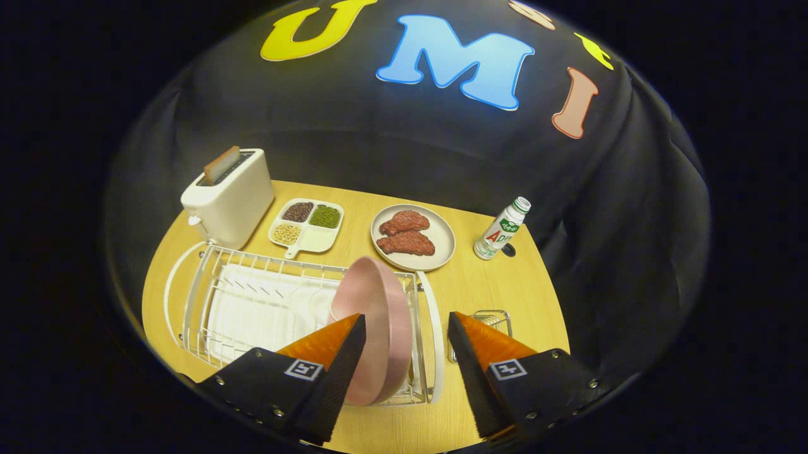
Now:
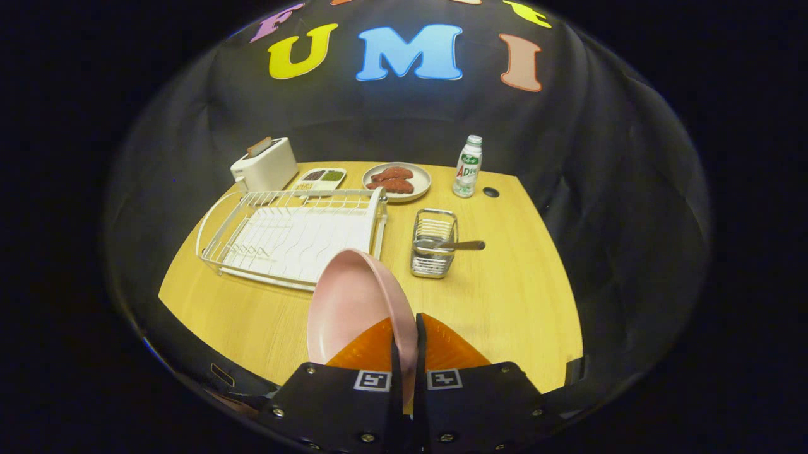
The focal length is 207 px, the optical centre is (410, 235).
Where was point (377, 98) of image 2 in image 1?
[397, 108]
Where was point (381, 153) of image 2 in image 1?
[386, 184]
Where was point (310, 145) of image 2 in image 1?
[292, 161]
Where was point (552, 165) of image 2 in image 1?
[559, 211]
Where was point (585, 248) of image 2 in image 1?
[574, 294]
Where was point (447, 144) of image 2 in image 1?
[471, 185]
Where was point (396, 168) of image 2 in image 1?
[409, 213]
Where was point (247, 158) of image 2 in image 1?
[203, 184]
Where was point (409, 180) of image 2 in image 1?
[426, 234]
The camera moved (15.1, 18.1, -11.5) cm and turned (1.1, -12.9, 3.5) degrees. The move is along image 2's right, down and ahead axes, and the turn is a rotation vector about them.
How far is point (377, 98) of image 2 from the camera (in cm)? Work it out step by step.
Match in image 1: (397, 108)
Lens distortion: too large to triangulate
Depth by eye ≈ 52.4 cm
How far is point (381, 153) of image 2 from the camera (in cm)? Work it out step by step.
Match in image 1: (386, 184)
Lens distortion: too large to triangulate
Depth by eye ≈ 68.8 cm
